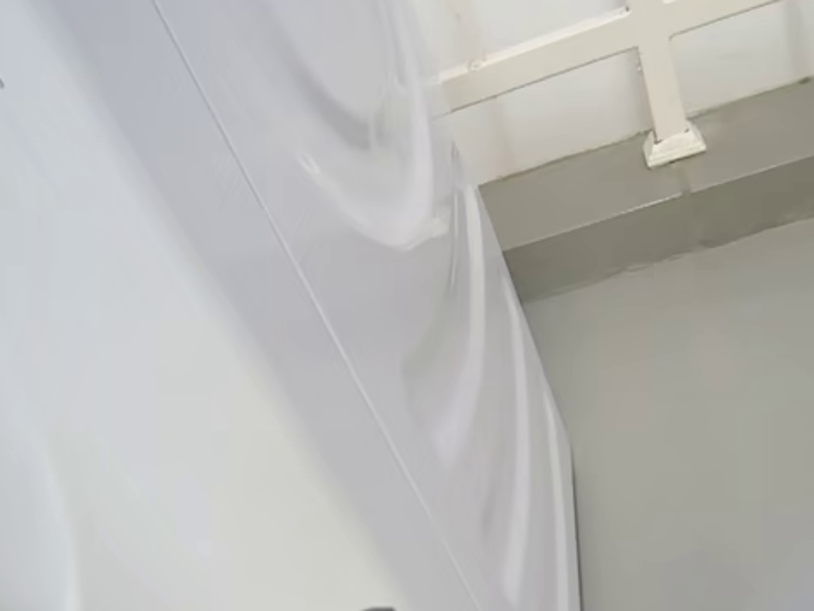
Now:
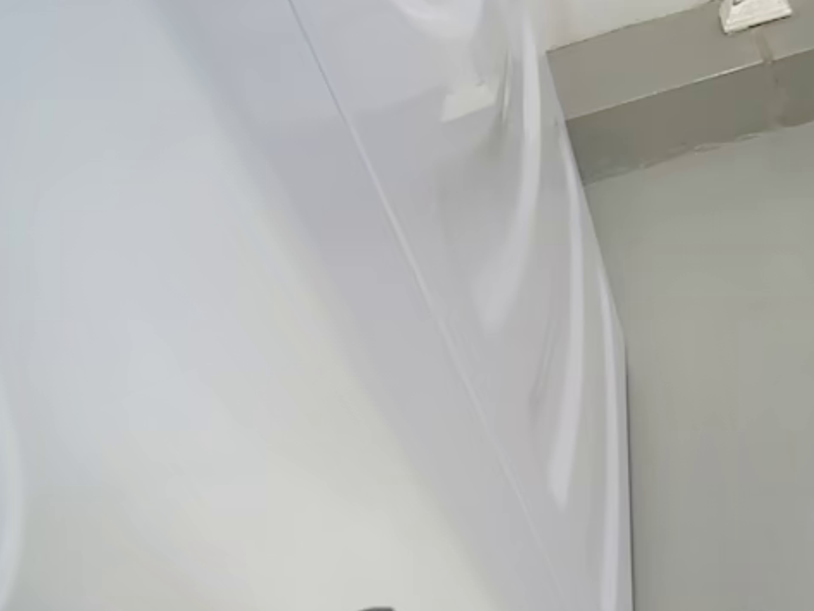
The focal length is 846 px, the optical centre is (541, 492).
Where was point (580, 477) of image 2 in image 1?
[530, 577]
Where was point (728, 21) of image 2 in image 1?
[651, 157]
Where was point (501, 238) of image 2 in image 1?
[453, 388]
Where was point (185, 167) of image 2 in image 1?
[223, 392]
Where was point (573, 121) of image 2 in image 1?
[511, 251]
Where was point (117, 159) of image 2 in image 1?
[175, 388]
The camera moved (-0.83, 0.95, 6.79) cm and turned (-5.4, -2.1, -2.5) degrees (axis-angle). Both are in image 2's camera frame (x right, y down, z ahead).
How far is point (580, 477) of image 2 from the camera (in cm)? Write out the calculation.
Match in image 1: (530, 577)
Lens distortion: small
Without the rotation = (530, 577) rotated by (5.4, 2.1, 2.5) degrees = (559, 497)
Disparity in x = 559 − 580 = -21 px
Pixels from centre = 559 − 541 = 18 px
Depth = (focal length × move right − pixels from centre × move ahead) / disparity = (846 × (-0.83) − 18 × 6.79) / (-21) = (-702.18 − 122.22) / (-21) = -824.4 / (-21) = 39.3 cm
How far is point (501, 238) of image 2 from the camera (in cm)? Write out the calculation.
Match in image 1: (453, 388)
Lens distortion: small
Without the rotation = (453, 388) rotated by (5.4, 2.1, 2.5) degrees = (489, 303)
Disparity in y = 303 − 238 = 65 px
Pixels from centre = 303 − 492 = -189 px
Depth = (focal length × move down − pixels from centre × move ahead) / disparity = (846 × 0.95 − (-189) × 6.79) / 65 = (803.7 − (-1283.31)) / 65 = 2087.01 / 65 = 32.1 cm
